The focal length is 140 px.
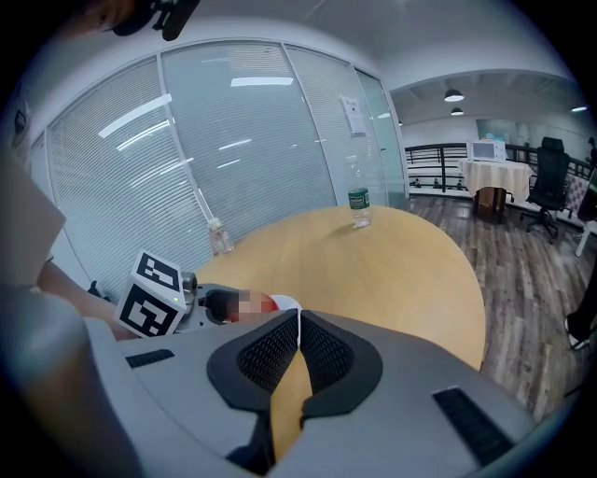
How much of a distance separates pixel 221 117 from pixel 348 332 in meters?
1.196

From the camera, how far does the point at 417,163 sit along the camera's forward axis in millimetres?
2326

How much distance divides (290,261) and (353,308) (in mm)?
239

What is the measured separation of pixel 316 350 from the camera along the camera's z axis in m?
0.076

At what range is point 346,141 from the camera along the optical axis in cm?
127.3

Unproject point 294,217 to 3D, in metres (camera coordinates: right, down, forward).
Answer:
(-0.031, -0.140, 0.856)

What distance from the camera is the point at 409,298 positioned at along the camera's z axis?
0.189 metres

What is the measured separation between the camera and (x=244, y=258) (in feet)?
1.842

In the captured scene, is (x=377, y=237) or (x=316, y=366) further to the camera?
(x=377, y=237)

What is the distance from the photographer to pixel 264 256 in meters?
0.517

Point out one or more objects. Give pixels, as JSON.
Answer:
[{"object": "water bottle", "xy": [359, 208]}]

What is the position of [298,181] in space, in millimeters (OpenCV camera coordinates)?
(-4, -476, 1102)

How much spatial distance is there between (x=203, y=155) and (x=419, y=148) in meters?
3.788

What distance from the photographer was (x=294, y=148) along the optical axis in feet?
3.321

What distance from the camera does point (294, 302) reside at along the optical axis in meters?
0.267

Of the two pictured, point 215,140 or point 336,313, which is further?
point 215,140

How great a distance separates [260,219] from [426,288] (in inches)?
38.88
